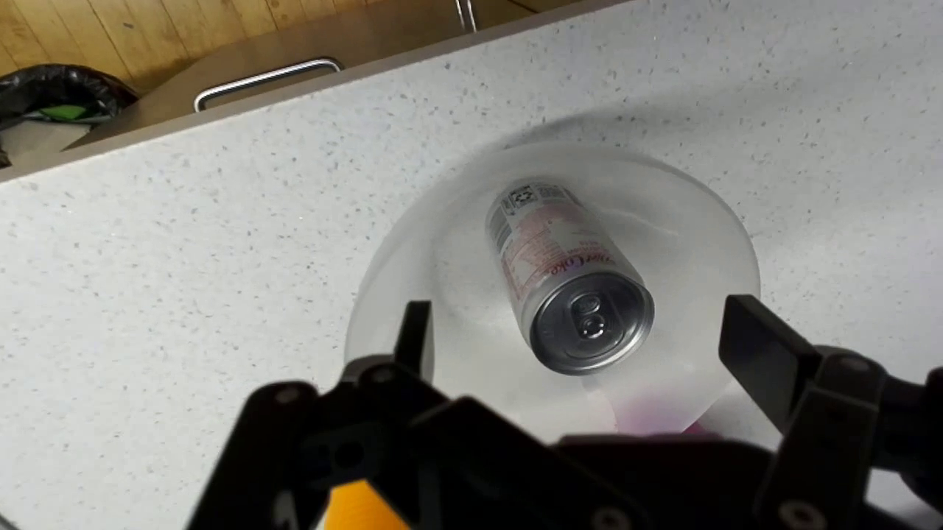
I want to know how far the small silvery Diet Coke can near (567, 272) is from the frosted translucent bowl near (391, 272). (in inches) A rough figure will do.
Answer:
3 inches
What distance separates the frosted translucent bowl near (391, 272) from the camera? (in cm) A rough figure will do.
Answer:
23 centimetres
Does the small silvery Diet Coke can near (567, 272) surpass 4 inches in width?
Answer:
no
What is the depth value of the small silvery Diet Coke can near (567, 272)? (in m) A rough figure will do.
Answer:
0.21 metres
